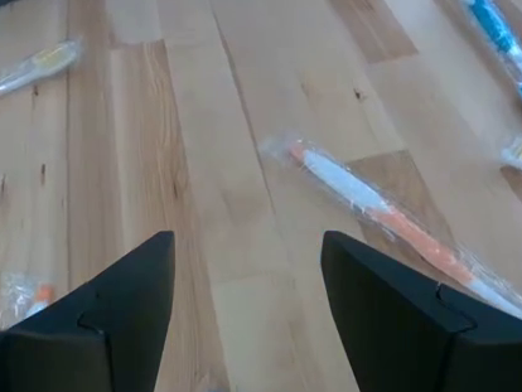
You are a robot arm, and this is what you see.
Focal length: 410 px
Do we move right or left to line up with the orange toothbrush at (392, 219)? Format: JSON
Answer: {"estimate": "right"}
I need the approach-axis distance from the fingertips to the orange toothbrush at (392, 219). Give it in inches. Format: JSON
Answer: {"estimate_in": 4.2}
